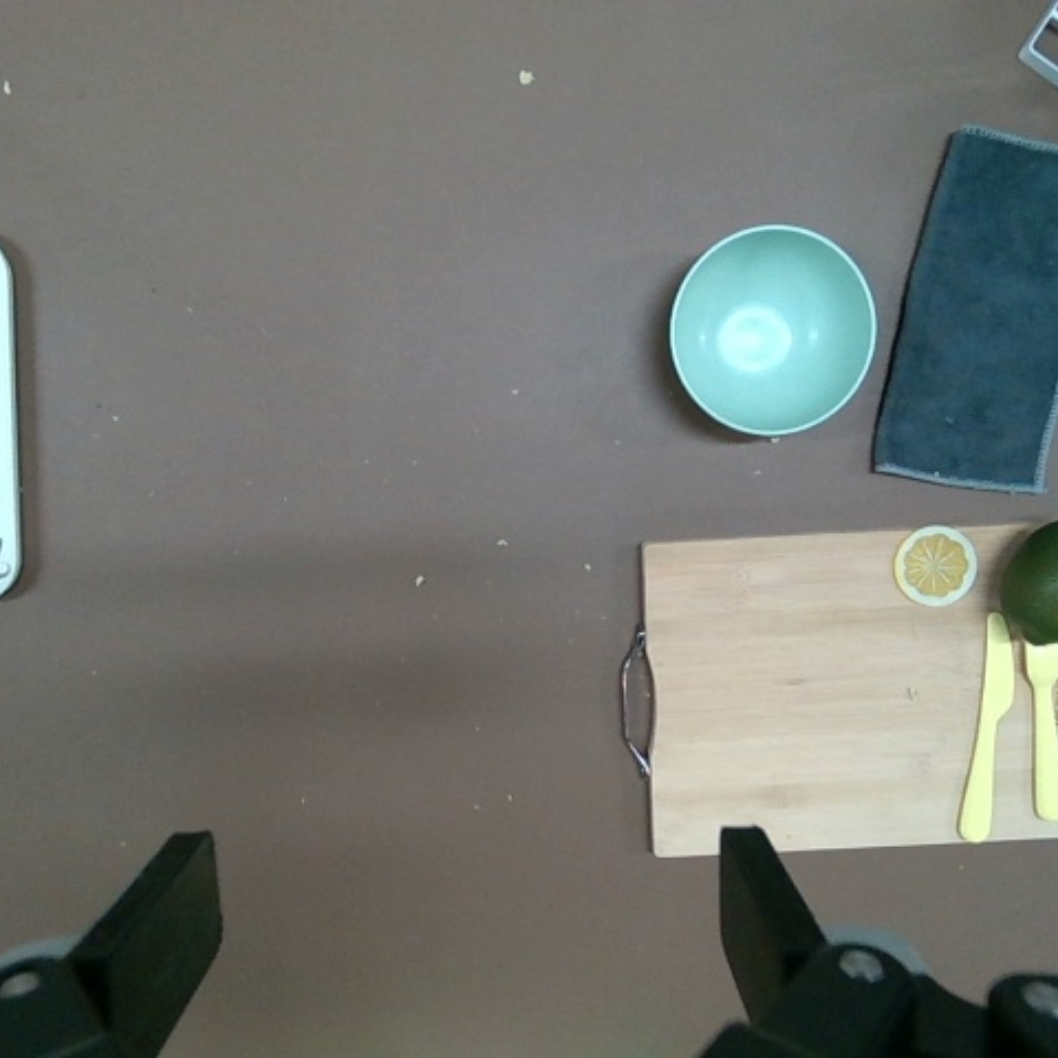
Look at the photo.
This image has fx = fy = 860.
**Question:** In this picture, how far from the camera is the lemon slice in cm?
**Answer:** 60

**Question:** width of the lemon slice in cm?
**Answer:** 6

